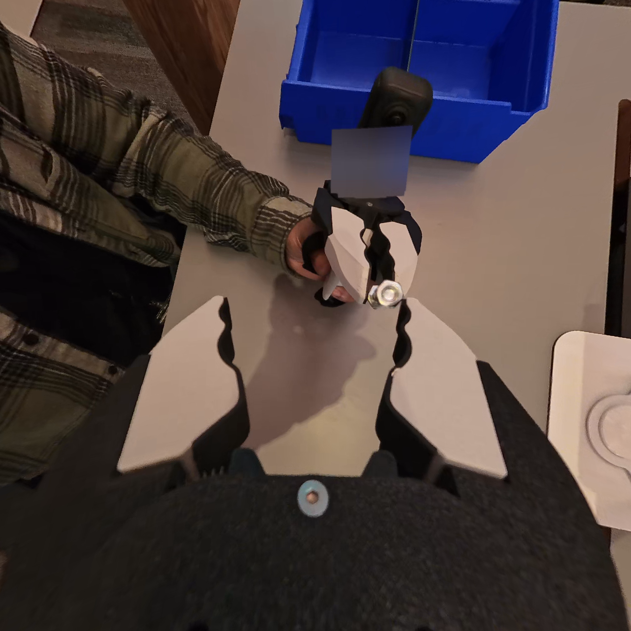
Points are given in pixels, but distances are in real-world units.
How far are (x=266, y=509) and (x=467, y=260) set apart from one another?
0.398 metres

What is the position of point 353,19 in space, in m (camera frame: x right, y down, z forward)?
(0.057, -0.437, 0.391)

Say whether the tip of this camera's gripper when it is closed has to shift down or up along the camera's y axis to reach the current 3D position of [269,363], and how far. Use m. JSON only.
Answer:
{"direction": "down", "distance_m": 0.075}

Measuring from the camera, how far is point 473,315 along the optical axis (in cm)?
35.4

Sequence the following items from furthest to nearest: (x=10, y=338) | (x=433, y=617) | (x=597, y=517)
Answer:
(x=597, y=517) → (x=10, y=338) → (x=433, y=617)

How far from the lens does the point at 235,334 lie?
1.198 feet

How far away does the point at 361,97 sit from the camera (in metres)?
0.294

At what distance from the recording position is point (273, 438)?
347 mm

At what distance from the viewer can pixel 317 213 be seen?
8.13 inches

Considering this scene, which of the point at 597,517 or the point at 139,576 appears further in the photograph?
the point at 597,517

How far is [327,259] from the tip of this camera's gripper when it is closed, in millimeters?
76

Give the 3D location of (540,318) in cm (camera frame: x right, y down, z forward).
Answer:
(29.6, 0.4, 34.9)

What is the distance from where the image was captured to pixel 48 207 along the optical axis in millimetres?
274

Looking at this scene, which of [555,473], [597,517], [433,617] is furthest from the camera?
[597,517]

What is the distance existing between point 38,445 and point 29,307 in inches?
5.61

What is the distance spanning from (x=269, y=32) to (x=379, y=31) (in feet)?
0.559

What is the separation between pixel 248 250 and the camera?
37.0cm

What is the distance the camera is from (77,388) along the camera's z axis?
289 mm

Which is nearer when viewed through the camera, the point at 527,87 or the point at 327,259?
the point at 327,259

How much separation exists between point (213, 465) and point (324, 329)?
0.296 m

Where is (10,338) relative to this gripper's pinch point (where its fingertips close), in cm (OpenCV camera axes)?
(-27.1, 3.0, 9.2)

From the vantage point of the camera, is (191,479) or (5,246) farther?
(5,246)

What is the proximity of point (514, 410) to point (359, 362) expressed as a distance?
0.935 ft

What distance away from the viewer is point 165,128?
0.318 metres

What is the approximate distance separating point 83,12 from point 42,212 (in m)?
1.984

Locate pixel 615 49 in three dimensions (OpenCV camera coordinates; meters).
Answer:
(0.437, -0.389, 0.387)

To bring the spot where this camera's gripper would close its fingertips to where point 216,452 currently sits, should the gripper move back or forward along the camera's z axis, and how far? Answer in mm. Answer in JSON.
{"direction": "back", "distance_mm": 77}
